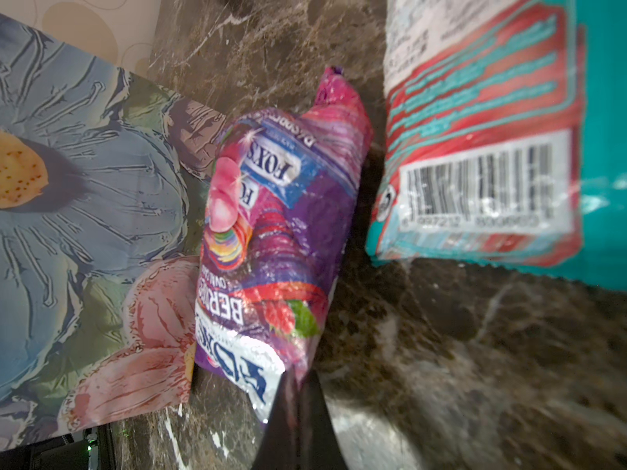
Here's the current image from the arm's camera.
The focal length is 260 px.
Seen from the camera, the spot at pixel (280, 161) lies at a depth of 8.7 cm.
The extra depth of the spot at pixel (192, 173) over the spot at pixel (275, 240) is 10.0 cm.
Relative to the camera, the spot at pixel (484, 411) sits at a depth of 7.9 cm.
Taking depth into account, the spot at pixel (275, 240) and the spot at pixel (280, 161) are 2.4 cm apart.
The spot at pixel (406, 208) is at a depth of 7.1 cm.
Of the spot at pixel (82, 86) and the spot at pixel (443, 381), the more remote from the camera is the spot at pixel (82, 86).
